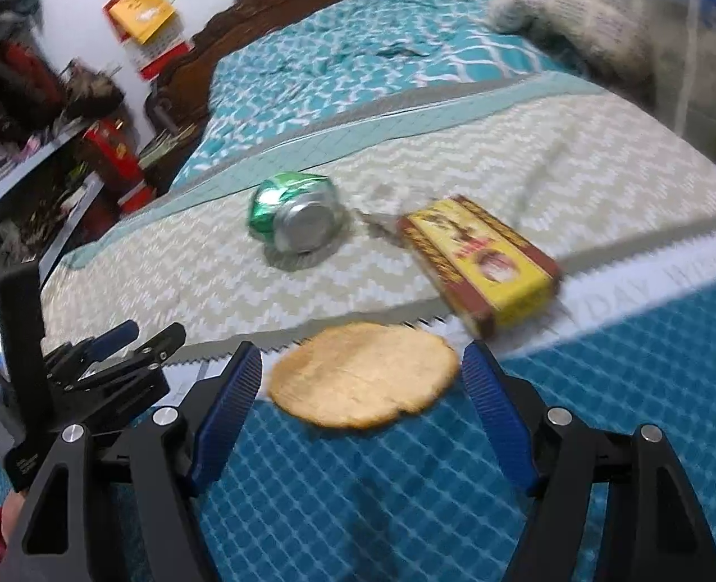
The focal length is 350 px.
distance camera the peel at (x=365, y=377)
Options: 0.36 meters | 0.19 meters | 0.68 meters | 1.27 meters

0.19 meters

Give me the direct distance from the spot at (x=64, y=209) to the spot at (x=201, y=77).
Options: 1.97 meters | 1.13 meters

1.13 meters

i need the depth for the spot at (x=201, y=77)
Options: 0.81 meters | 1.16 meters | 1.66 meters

1.66 meters

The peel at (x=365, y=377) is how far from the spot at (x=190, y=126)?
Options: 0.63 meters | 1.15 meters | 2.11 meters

2.11 meters

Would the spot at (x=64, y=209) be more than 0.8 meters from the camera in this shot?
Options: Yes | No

Yes

